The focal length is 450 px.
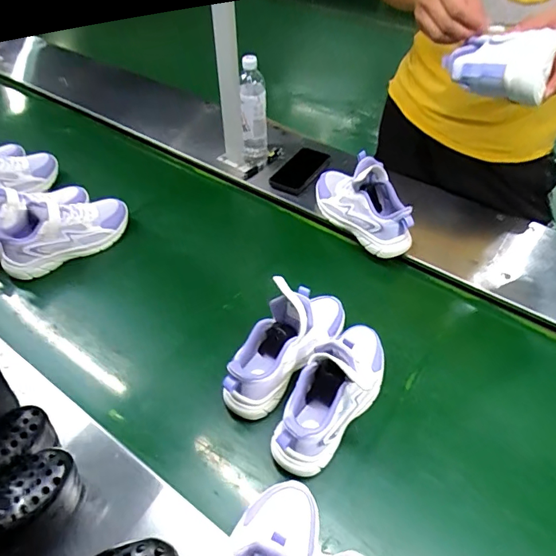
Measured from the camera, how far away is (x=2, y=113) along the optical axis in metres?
1.317

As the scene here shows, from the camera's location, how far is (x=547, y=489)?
0.598 meters

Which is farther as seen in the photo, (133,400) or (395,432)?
(133,400)

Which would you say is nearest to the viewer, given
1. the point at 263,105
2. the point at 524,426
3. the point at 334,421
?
the point at 334,421

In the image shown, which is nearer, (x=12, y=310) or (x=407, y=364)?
(x=407, y=364)

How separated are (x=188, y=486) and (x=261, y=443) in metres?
0.116

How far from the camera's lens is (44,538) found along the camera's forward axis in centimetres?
52.6

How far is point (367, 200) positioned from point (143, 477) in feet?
1.860

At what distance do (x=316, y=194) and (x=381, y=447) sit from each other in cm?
51.9

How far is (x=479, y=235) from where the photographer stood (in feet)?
3.268

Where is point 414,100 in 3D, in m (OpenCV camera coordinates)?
(0.259, -0.337, 0.848)

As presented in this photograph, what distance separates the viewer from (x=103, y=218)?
897 millimetres

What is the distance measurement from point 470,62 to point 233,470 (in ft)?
2.018

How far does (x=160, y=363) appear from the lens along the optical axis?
79.0cm

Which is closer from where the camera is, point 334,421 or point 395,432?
point 334,421

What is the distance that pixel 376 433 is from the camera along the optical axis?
64.9cm

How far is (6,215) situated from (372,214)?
27.29 inches

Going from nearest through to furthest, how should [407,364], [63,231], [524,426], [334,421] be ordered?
1. [334,421]
2. [524,426]
3. [407,364]
4. [63,231]

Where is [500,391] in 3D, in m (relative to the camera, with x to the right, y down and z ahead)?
(0.338, 0.173, 0.682)

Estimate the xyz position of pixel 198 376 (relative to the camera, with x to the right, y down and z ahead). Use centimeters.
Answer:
(-13.2, 16.3, 74.2)

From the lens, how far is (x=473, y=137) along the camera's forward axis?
84.9cm

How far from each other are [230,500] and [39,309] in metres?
0.533

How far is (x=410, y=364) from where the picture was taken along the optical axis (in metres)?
0.740
